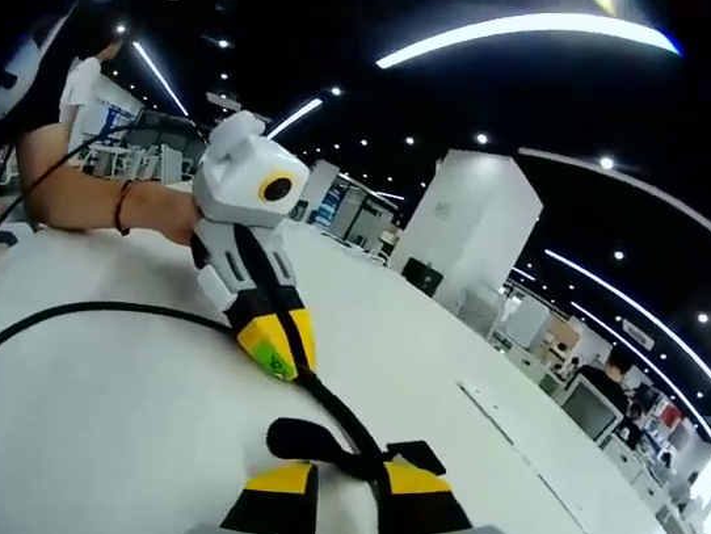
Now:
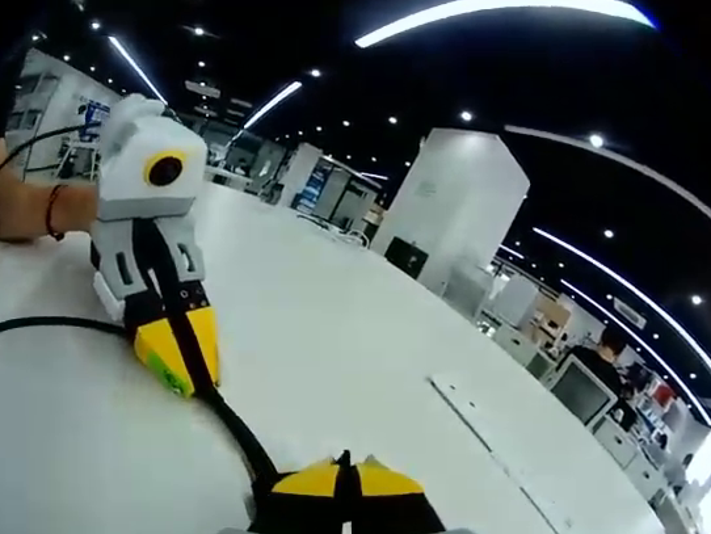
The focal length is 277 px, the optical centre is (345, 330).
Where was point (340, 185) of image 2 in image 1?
[356, 204]
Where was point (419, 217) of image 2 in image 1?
[434, 238]
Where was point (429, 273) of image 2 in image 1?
[444, 294]
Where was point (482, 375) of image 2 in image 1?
[500, 386]
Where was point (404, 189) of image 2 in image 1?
[420, 210]
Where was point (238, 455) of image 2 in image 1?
[338, 432]
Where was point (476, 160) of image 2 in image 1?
[491, 183]
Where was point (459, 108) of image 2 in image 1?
[476, 130]
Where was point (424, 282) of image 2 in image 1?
[440, 302]
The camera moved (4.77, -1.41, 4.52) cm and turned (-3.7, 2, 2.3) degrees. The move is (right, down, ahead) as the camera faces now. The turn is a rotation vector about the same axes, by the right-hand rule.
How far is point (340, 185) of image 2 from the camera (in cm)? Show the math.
Match in image 1: (356, 204)
Lens distortion: too large to triangulate
Depth by eye ≈ 545.9 cm
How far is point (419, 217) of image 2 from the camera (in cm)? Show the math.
Match in image 1: (434, 238)
Lens distortion: too large to triangulate
Depth by eye ≈ 269.9 cm
